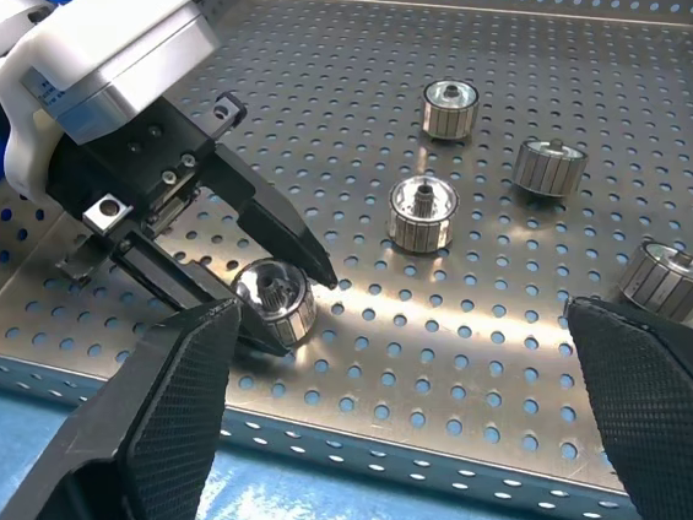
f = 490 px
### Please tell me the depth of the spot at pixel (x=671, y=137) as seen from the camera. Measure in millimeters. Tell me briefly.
Seen from the camera, the spot at pixel (x=671, y=137) lies at a depth of 328 mm.

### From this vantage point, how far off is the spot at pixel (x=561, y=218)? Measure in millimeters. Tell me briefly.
The spot at pixel (x=561, y=218) lies at roughly 282 mm from the camera.

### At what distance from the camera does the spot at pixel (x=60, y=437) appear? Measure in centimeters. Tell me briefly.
The depth of the spot at pixel (x=60, y=437) is 6.1 cm.

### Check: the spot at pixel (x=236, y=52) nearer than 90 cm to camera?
yes

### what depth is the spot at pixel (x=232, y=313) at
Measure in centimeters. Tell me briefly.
Measured from the camera, the spot at pixel (x=232, y=313) is 10.1 cm away.

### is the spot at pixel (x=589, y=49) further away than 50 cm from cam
no

